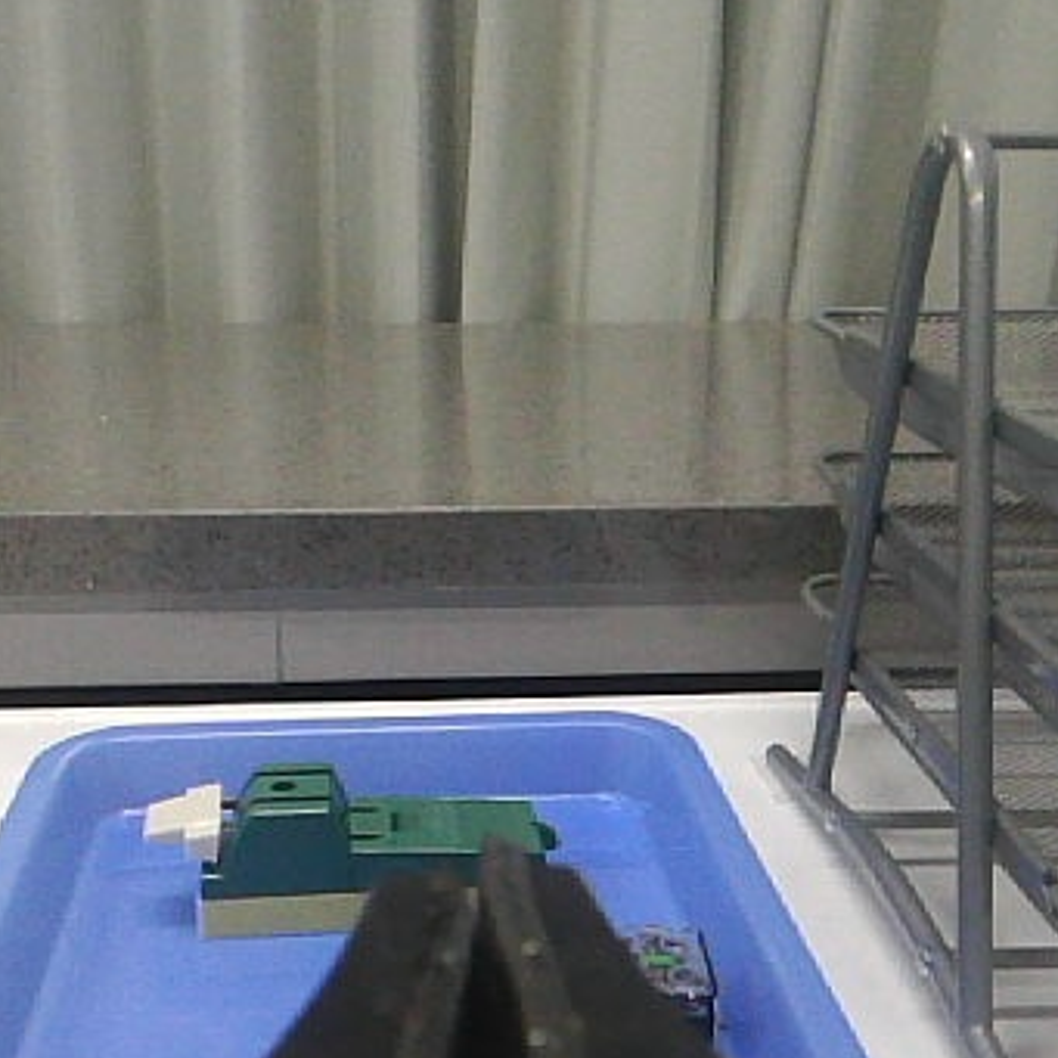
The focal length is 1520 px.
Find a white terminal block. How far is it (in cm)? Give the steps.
Position in the image: (193, 814)
Endpoints: (144, 822), (221, 822)
Span in the image = 221 - 144 = 77 px
True span: about 2.8 cm
Distance from the camera = focal length * true span / span in the image = 1520 * 2.8 / 77 = 55.3 cm
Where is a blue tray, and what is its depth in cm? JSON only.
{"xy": [82, 1031], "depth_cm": 47.2}
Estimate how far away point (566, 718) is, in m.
0.637
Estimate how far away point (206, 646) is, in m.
0.726
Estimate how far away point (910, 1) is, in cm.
129.4
